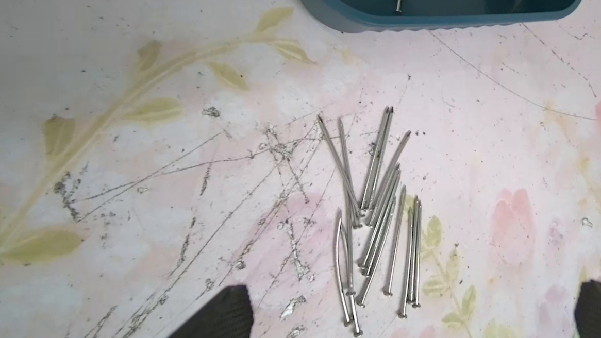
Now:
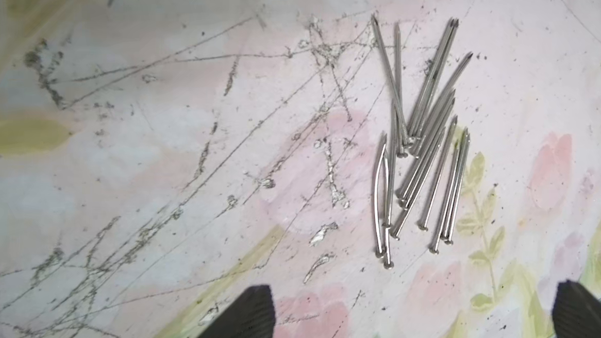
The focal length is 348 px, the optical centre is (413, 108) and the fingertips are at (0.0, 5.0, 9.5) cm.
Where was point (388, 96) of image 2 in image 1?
[339, 178]
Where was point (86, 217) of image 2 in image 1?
[90, 309]
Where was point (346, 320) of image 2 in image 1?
out of view
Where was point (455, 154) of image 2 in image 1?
[410, 220]
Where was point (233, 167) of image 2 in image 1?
[209, 254]
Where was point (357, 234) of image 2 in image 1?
[325, 305]
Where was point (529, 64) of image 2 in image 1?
[467, 132]
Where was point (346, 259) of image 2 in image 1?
[316, 331]
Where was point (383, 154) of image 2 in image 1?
[340, 228]
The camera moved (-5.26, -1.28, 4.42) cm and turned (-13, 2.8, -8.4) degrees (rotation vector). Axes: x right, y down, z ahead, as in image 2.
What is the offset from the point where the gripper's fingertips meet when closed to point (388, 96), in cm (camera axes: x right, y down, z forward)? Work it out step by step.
In image 1: (339, 178)
Lens distortion: small
Corrected for the turn = (339, 178) rotated by (13, -2.8, 8.4) degrees = (319, 86)
Parallax in x = 319 - 388 = -69 px
Pixels from centre = 319 - 413 = -94 px
Depth = (focal length · move right - pixels from centre · move ahead) / parallax = (348 · (-5.26) - (-94) · 4.42) / (-69) = (-1830.48 - (-415.48)) / (-69) = -1415 / (-69) = 20.5 cm
Right of the camera = (x - centre x) · depth / focal length = (388 - 413) · 20.5 / 348 = -1.5 cm
Down from the camera = (y - centre y) · depth / focal length = (96 - 108) · 20.5 / 348 = -0.7 cm
Offset = (right, down, depth) - fingertips = (-1.5, -0.7, 20.5) - (0.0, 5.0, 9.5) = (-1.5, -5.7, 11.0) cm
Between the fingers? no
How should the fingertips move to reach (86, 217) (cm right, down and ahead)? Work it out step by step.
In image 1: (90, 309)
Lens distortion: small, but non-square pixels can throw off triangulation
Depth ≈ 14.6 cm
Right of the camera ≈ -13.8 cm
Down from the camera ≈ 4.3 cm
Offset = (right, down, depth) - fingertips = (-13.8, 4.3, 14.6) - (0.0, 5.0, 9.5) = (-13.8, -0.7, 5.1) cm
Between the fingers? no
